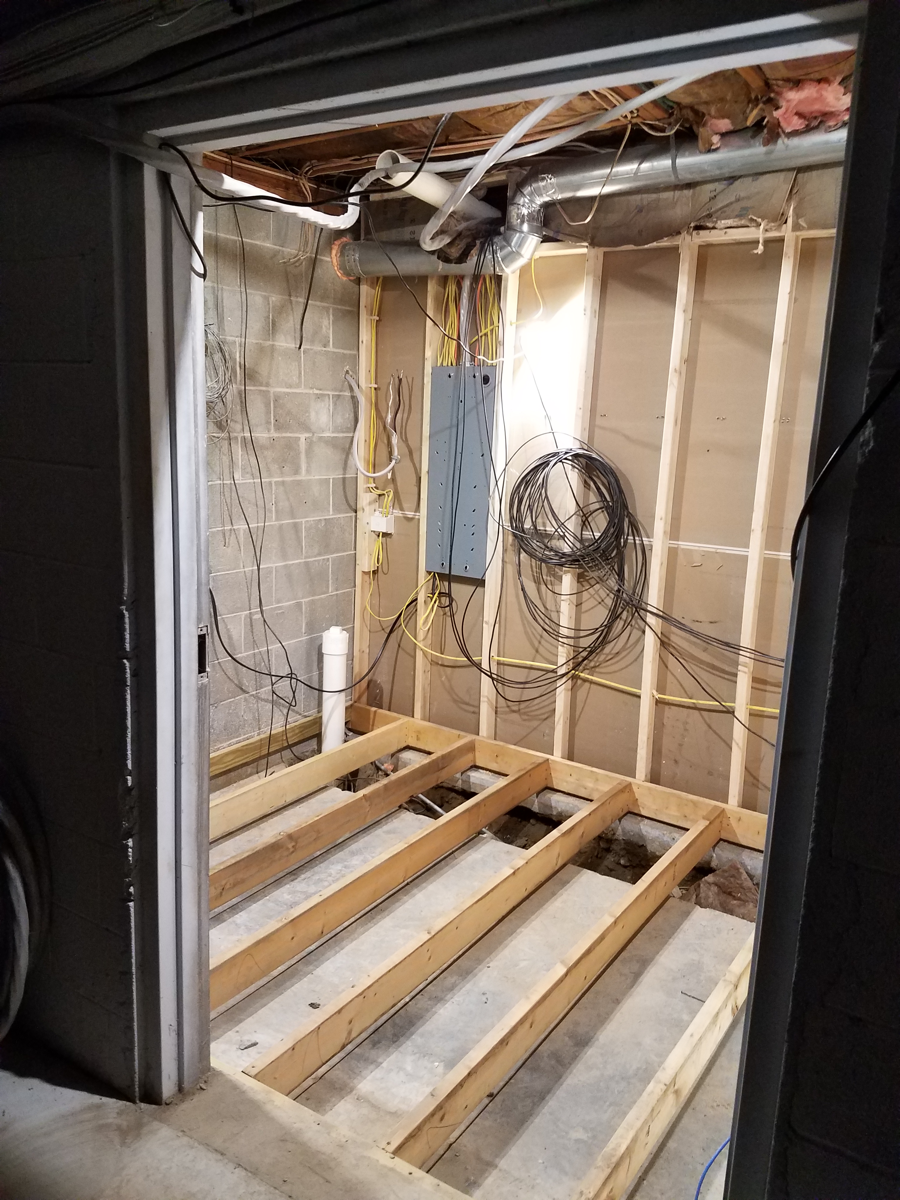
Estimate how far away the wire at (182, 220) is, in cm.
170.8
